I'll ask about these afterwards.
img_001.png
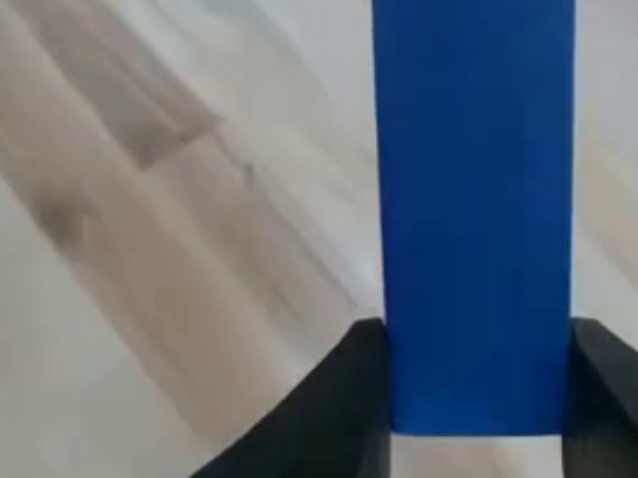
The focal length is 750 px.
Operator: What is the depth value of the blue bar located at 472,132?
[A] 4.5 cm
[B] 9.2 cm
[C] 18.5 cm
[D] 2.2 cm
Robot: [B]
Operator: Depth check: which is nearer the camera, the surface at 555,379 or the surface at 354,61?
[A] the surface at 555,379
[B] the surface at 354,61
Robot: [A]
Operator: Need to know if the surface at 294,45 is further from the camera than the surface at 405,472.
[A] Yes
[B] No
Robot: [A]
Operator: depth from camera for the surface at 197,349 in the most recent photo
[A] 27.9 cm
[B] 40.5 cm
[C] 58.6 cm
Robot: [A]
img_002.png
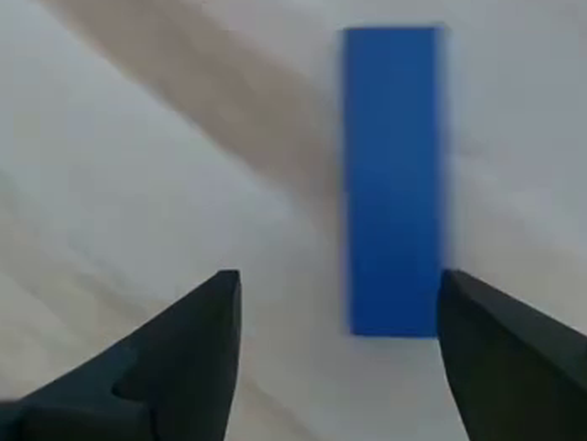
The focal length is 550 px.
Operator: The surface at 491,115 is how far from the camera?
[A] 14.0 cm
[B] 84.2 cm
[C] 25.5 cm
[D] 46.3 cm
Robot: [A]
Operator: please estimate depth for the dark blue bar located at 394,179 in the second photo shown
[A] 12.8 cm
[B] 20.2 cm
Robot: [A]
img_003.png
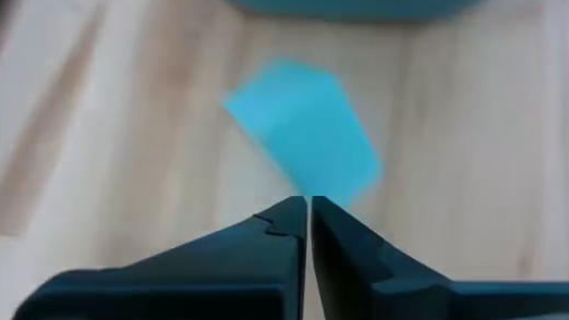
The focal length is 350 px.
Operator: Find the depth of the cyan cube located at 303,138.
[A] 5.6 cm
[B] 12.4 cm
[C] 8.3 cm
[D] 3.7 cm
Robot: [B]
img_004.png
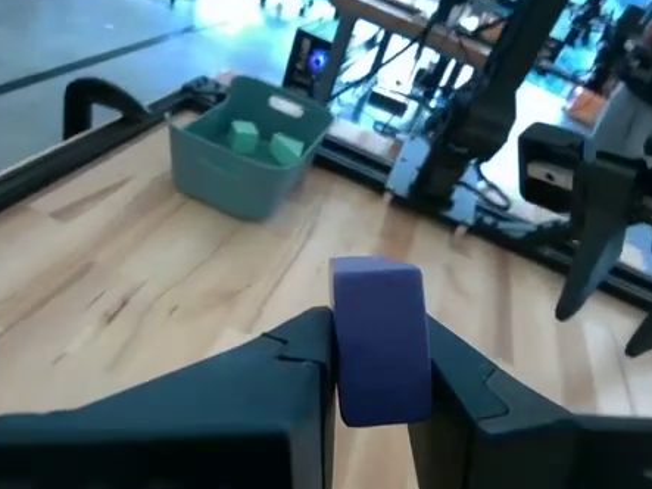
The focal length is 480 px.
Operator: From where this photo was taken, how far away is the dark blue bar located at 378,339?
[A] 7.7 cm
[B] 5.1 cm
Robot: [A]
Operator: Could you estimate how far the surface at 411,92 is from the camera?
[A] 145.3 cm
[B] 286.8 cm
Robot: [B]
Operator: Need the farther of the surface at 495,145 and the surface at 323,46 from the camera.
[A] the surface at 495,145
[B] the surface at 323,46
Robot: [B]
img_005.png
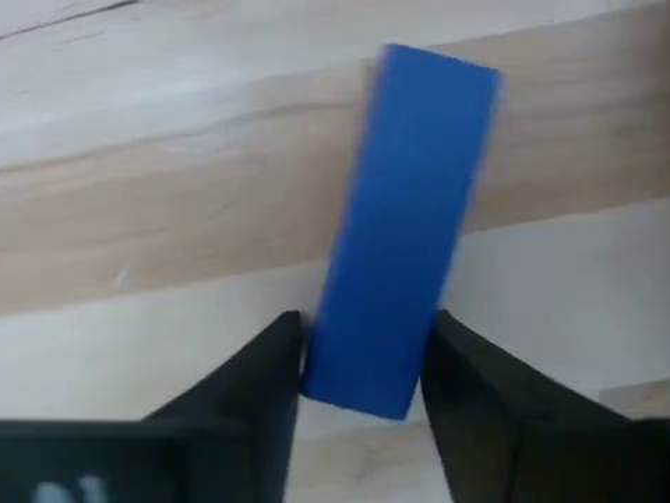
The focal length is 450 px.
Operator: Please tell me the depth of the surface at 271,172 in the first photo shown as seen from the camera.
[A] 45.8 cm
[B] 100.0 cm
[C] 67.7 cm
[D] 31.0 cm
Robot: [D]
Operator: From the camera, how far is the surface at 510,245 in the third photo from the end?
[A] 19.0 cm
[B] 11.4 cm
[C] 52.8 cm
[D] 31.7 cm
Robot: [B]
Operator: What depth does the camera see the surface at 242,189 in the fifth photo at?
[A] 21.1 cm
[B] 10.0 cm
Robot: [B]
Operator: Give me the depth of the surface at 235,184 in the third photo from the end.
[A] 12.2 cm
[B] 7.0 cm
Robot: [A]
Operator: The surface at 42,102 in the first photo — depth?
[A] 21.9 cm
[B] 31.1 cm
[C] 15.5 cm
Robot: [B]
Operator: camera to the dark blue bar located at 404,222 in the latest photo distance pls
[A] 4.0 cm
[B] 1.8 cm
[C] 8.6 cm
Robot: [C]
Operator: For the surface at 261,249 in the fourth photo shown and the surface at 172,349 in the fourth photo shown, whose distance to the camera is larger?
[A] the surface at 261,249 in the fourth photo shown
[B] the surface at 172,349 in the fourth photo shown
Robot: [A]
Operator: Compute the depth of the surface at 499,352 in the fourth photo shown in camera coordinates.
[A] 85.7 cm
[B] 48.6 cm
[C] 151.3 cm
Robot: [B]
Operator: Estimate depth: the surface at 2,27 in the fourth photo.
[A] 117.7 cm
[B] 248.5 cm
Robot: [B]
